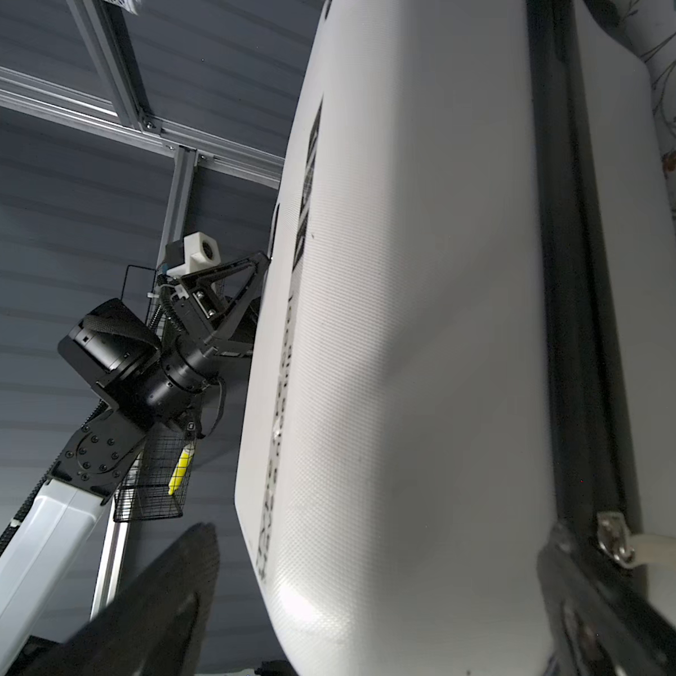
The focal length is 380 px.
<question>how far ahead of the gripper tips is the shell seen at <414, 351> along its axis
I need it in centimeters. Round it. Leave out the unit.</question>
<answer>4</answer>
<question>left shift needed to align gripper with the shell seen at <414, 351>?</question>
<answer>no</answer>
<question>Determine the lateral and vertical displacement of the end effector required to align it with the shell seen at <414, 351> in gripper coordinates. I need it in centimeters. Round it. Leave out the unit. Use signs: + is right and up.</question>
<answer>(1, 3)</answer>
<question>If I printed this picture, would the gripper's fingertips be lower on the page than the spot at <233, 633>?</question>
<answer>no</answer>
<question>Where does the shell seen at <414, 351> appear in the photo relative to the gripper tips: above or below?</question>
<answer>above</answer>
